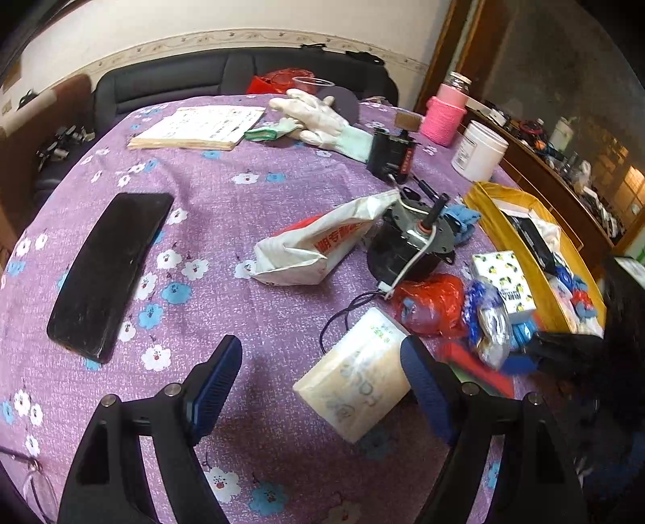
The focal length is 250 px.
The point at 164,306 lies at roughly 14.4 centimetres from the camera.
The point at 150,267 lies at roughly 15.7 centimetres from the camera.
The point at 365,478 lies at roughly 10.6 centimetres from the camera.
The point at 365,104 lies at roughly 53.5 centimetres from the camera.
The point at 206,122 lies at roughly 33.0 centimetres from the camera.
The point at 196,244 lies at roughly 18.2 centimetres from the camera.
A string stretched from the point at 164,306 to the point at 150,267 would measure 3.8 centimetres.
